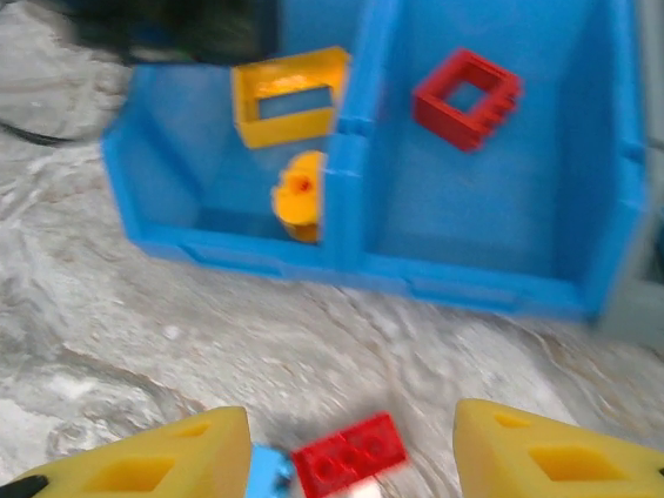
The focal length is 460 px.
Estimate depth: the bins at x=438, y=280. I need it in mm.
272

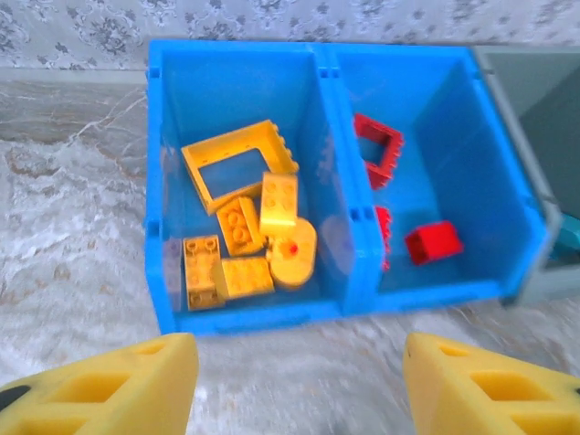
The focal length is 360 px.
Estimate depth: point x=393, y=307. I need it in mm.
300

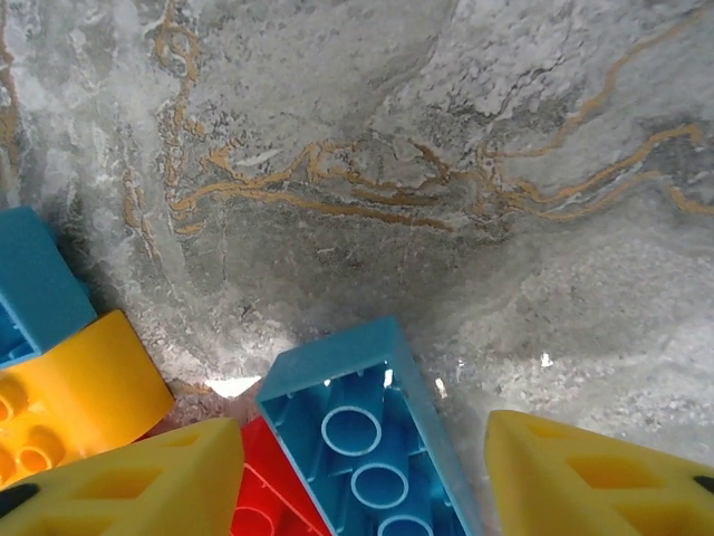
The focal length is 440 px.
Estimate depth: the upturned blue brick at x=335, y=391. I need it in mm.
96

